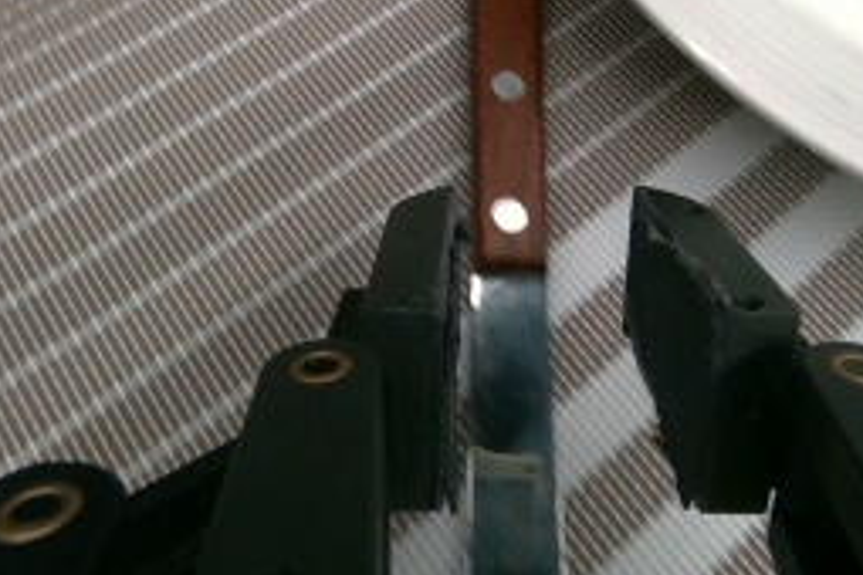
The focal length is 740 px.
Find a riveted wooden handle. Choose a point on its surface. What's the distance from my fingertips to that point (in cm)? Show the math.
Where the fingertips would meet: at (543, 252), depth ≈ 11.4 cm
Riveted wooden handle: at (509, 76), depth ≈ 14.4 cm
Forward = object depth − fingertip depth = 14.4 − 11.4 = 3.0 cm
Right of the fingertips ≈ -0.4 cm
Down from the fingertips ≈ -3.2 cm
Total distance = √(forward² + right² + down²) = √(3.0² + (-0.4)² + (-3.2)²) = 4.4 cm
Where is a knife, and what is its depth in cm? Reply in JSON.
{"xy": [512, 444], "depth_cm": 11.3}
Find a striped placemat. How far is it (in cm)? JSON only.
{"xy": [133, 136], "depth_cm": 14.3}
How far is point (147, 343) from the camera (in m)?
0.126
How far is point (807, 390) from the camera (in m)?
0.069
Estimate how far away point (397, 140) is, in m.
0.145
